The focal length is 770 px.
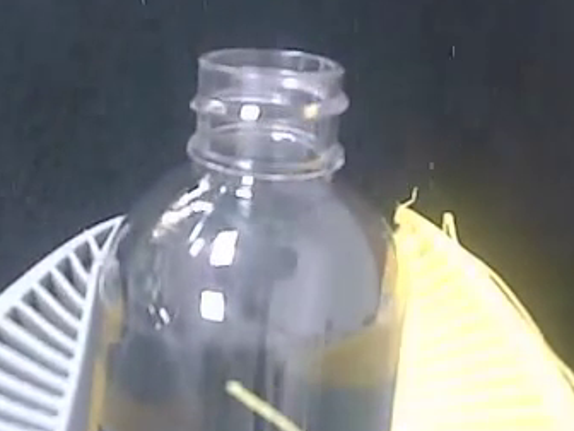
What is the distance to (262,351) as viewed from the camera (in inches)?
3.92

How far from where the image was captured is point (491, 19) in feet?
0.75

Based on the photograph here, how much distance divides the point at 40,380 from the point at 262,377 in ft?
0.09

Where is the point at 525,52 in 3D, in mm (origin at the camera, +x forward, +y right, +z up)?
(223, 69, 47)

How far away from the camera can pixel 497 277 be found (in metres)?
0.19

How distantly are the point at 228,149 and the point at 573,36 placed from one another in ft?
0.50

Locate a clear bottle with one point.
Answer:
(248, 330)

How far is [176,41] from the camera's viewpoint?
22.3cm

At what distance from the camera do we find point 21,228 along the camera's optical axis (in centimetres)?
19.5

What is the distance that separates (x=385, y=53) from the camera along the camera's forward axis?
0.729ft

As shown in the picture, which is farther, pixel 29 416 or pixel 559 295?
pixel 559 295

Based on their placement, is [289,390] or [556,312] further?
[556,312]

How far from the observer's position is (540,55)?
22.3cm

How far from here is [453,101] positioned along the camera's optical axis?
0.705 feet

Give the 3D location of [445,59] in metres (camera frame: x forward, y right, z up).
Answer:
(0.222, 0.046, 0.045)

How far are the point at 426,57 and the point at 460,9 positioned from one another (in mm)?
22

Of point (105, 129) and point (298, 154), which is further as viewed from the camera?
point (105, 129)
